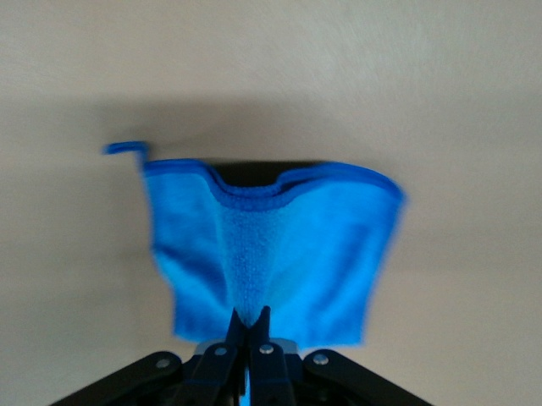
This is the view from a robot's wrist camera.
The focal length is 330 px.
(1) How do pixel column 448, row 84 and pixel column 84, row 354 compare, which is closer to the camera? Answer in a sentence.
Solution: Of the two, pixel column 448, row 84 and pixel column 84, row 354, the one nearest the camera is pixel column 448, row 84.
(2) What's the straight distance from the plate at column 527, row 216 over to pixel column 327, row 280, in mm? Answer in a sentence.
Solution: I can't spot any plate.
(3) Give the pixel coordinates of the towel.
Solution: column 271, row 244
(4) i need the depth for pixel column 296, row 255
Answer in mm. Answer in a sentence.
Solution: Relative to the camera, pixel column 296, row 255 sits at a depth of 206 millimeters.
